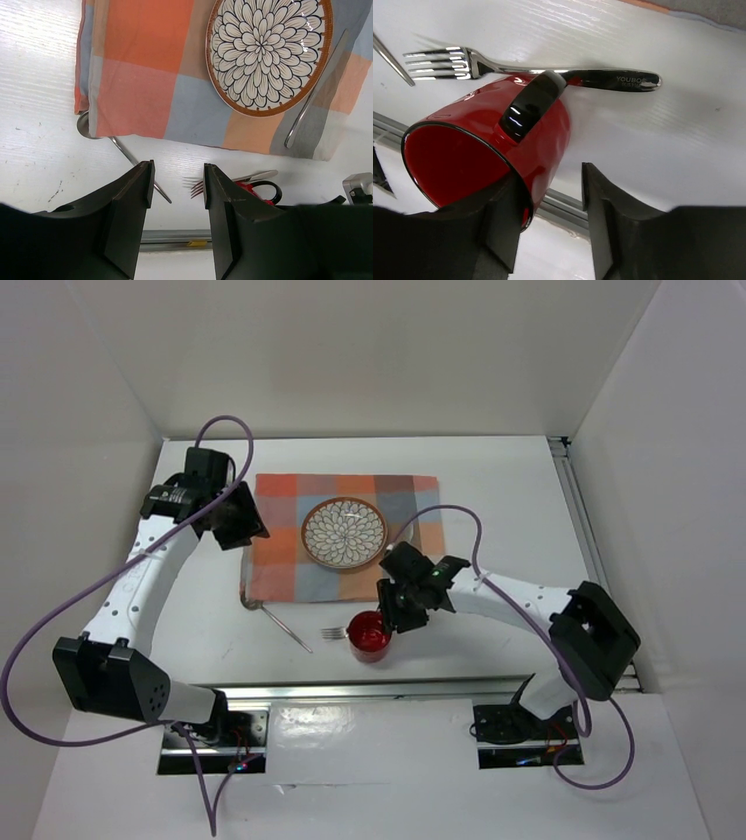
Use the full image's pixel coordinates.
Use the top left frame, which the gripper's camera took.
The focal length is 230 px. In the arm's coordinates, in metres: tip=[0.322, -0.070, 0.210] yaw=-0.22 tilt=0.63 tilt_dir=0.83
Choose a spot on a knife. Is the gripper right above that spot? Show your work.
Knife: pixel (335, 59)
Spot straight below the gripper: (137, 110)
Gap right in the image ≈ 0.342 m
Gap up in the image ≈ 0.068 m
Image right, in the arm's axes = (cos(yaw), sin(yaw)) = (cos(-0.22), sin(-0.22)) = (0.976, -0.218)
Image up, in the arm's axes = (-sin(yaw), cos(yaw)) = (0.218, 0.976)
Move = gap right · image right + gap up · image up = 0.342 · (0.976, -0.218) + 0.068 · (0.218, 0.976) = (0.349, -0.008) m
New position = tip + move = (0.322, -0.070) + (0.349, -0.008) = (0.671, -0.078) m
Distance to move = √(0.349² + (-0.008)²) = 0.349 m
Lined up (within 0.02 m)? 0.349 ≥ 0.02, so no
